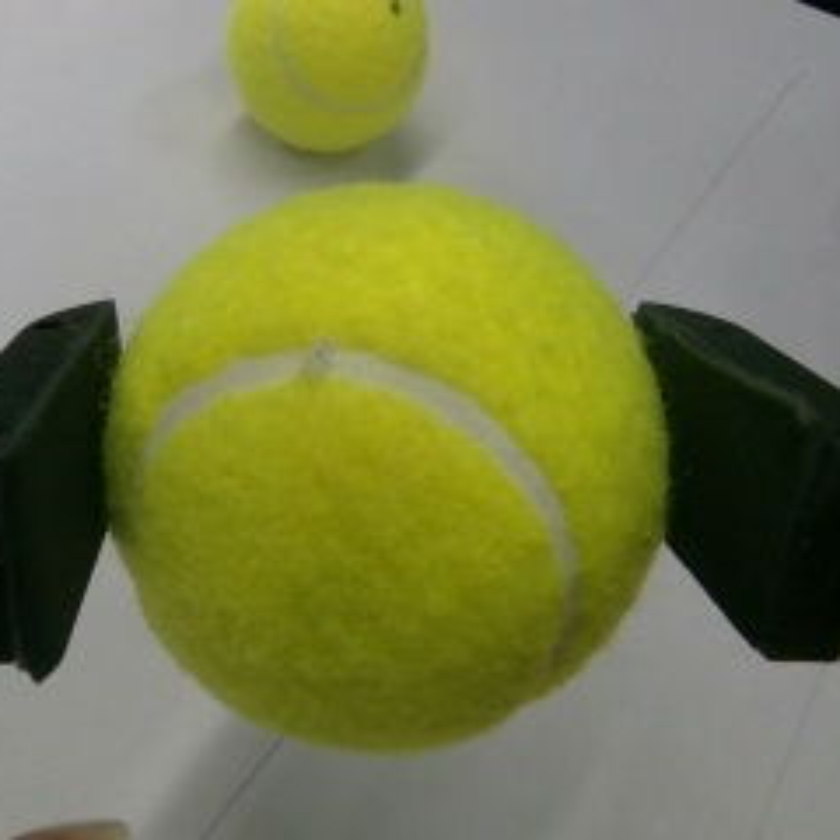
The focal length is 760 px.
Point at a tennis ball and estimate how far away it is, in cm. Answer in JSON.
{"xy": [383, 435], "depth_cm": 7.5}
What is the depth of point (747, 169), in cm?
29.0
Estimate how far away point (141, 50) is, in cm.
30.1
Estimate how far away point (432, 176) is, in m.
0.27
